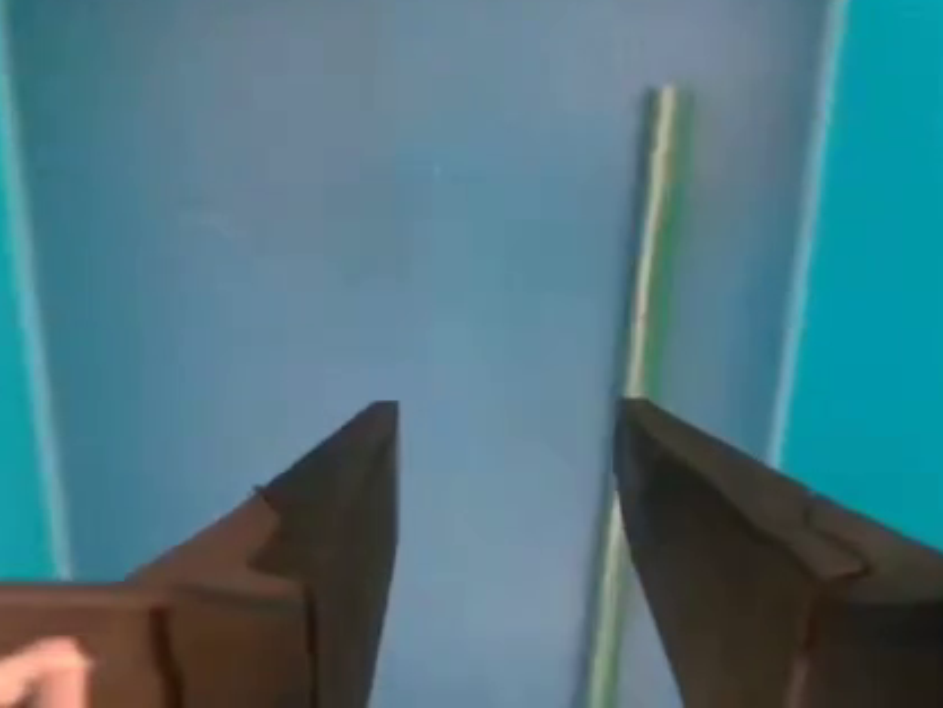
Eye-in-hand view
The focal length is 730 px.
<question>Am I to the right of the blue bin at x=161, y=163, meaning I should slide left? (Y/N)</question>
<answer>Y</answer>
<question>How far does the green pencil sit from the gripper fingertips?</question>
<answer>Estimated at 5.6 cm.</answer>
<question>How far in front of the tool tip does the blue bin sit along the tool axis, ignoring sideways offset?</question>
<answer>The blue bin: 5.8 cm.</answer>
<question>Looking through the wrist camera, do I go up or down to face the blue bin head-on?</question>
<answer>Camera frame says up.</answer>
